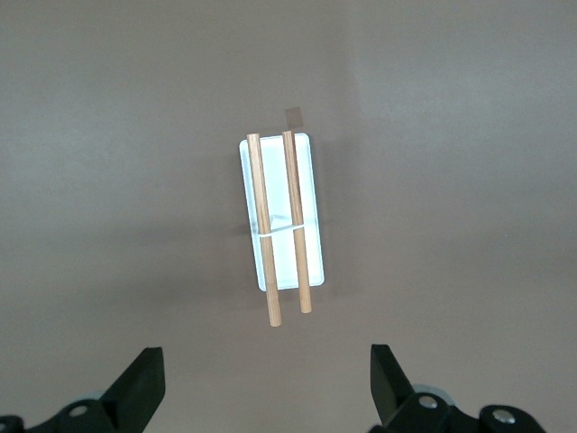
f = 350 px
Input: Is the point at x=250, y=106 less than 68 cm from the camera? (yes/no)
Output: yes
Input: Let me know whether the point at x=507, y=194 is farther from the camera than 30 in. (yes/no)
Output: no
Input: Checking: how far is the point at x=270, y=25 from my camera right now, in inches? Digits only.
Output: 19.8
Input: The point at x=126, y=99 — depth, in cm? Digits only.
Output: 51.8
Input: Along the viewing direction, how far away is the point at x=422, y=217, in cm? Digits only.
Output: 55.0
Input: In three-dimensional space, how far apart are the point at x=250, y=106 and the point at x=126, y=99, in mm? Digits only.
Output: 185
